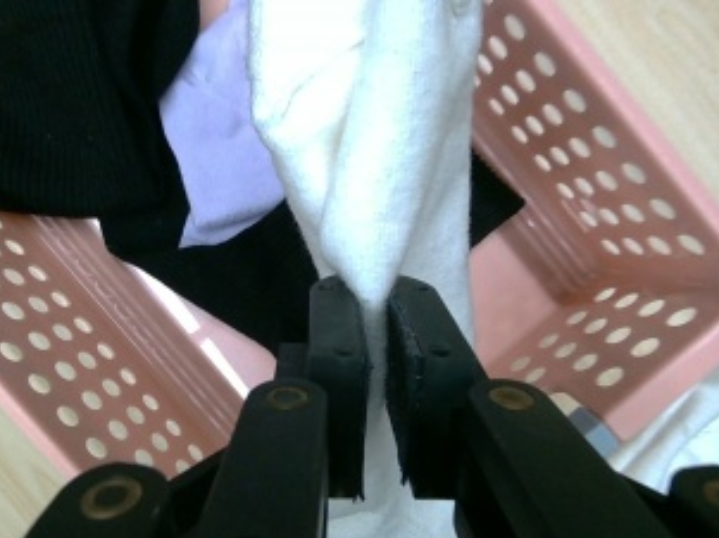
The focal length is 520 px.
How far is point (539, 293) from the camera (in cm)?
23.5
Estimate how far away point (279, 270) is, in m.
0.221
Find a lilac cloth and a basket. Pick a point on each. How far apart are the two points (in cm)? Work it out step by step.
Lilac cloth: pixel (227, 170), depth: about 22.2 cm
Basket: pixel (620, 274), depth: about 21.4 cm
Difference across the image: about 17.1 cm
Depth difference = 22.2 - 21.4 = 0.8 cm
Straight-line distance = sqrt(difference across the image^2 + depth difference^2) = sqrt(17.1^2 + 0.8^2) = 17.1 cm
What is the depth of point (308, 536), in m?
0.049
